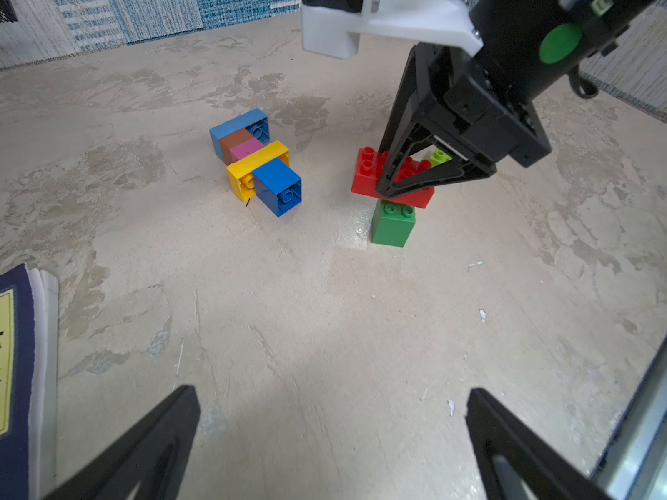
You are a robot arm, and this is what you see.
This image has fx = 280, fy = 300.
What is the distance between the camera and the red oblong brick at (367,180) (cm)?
22.3 centimetres
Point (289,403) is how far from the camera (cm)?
19.5 centimetres
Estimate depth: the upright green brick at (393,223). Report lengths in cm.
24.3 centimetres
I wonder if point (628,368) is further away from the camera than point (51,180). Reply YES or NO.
NO
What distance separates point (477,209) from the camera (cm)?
30.0 centimetres
